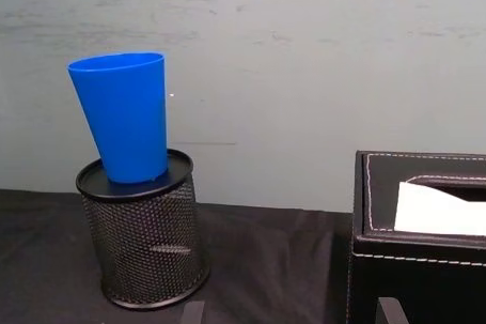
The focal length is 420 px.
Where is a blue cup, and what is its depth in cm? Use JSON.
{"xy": [119, 87], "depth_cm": 25.6}
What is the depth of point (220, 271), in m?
0.350
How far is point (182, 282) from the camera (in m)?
0.315
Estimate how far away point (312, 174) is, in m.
0.746
